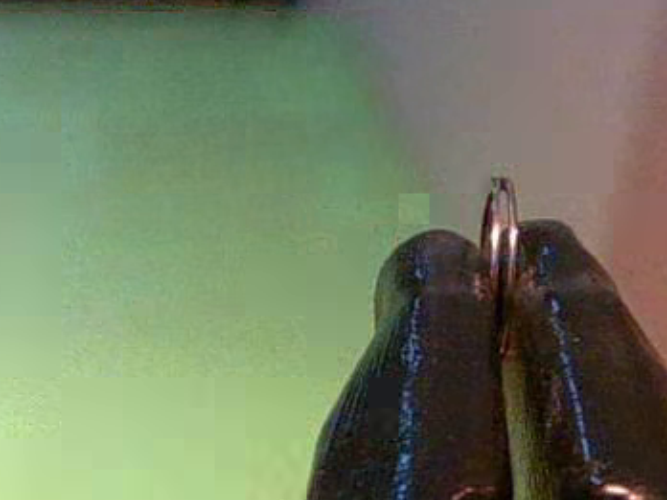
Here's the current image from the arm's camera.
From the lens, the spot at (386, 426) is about 6cm away.
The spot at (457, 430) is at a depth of 6cm.
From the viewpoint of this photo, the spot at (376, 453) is 6cm away.
